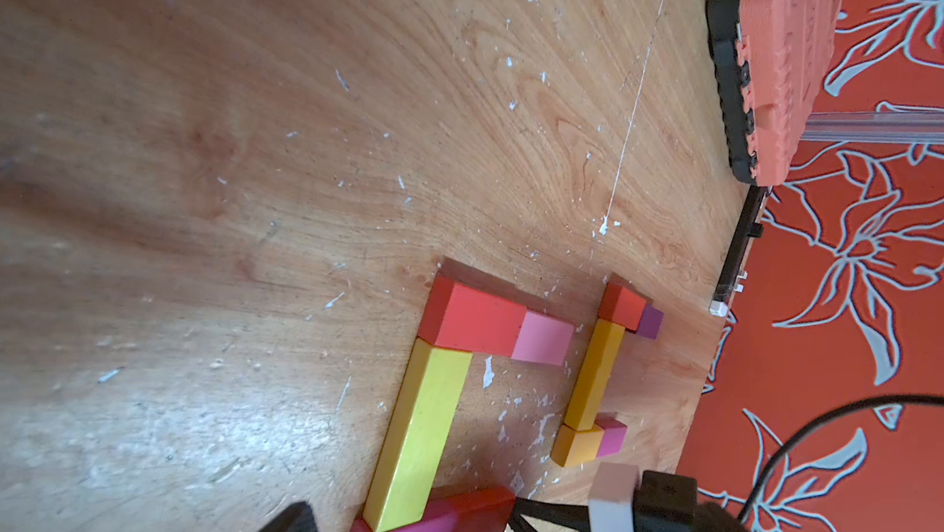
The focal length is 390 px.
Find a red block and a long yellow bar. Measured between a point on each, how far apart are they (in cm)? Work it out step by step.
Red block: at (470, 320), depth ≈ 19.3 cm
Long yellow bar: at (436, 370), depth ≈ 18.6 cm
Gap in the image plane ≈ 2.8 cm
Depth gap = 19.3 - 18.6 = 0.7 cm
Total distance = sqrt(gap in the image plane^2 + depth gap^2) = sqrt(2.8^2 + 0.7^2) = 2.9 cm
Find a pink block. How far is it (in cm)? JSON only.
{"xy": [543, 341], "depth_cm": 24.7}
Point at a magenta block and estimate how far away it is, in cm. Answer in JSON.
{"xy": [654, 317], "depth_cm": 38.4}
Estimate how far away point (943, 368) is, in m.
0.59
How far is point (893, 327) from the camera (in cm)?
62.8
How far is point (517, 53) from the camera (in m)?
0.19
